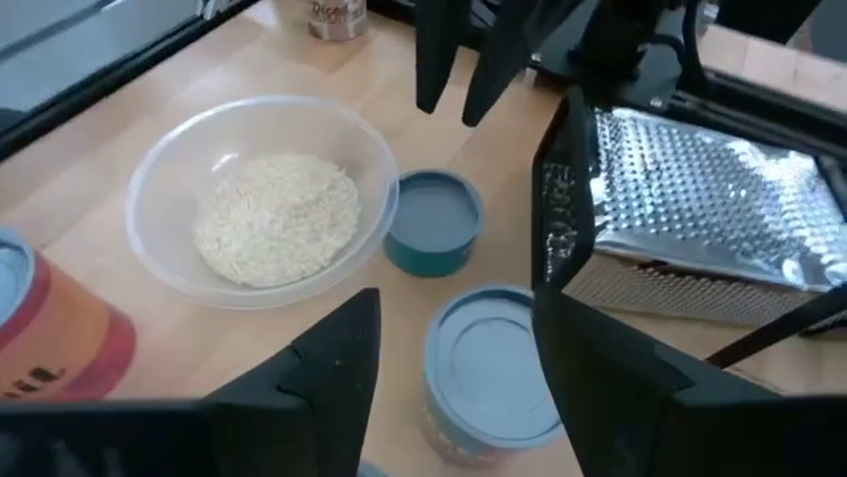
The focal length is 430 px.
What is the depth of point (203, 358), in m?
0.243
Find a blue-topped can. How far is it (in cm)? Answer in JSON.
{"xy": [437, 225], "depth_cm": 26.5}
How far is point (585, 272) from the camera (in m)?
0.225
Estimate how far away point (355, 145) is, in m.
0.292
